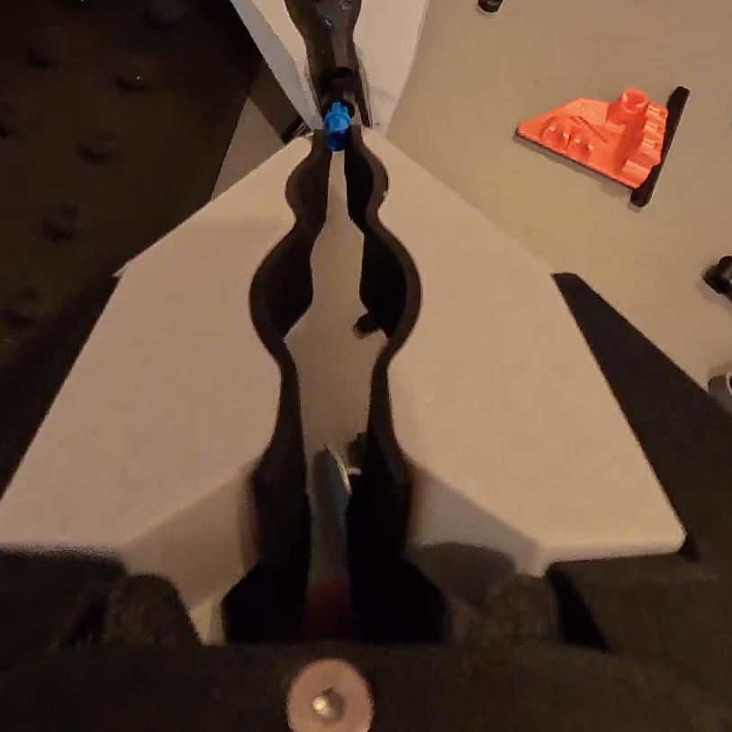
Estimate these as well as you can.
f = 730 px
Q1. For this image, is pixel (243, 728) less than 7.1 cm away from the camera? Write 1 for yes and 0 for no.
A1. 1

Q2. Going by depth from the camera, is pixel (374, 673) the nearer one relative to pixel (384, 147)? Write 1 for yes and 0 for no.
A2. 1

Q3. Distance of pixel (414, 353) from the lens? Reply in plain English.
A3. That's 8.5 cm.

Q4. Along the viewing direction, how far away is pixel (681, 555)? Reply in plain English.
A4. Looks like 7.0 cm.

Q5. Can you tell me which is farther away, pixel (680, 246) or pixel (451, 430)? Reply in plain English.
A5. It's pixel (680, 246).

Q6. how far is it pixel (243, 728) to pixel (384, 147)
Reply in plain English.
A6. ~8.9 cm

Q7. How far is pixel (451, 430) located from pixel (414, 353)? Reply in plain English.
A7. That's roughly 1.1 cm.

